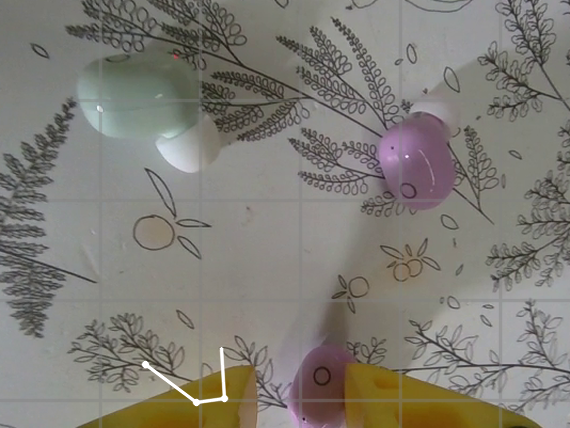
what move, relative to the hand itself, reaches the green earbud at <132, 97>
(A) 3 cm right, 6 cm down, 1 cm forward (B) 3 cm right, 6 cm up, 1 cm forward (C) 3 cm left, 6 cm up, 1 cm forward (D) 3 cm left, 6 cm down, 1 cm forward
C
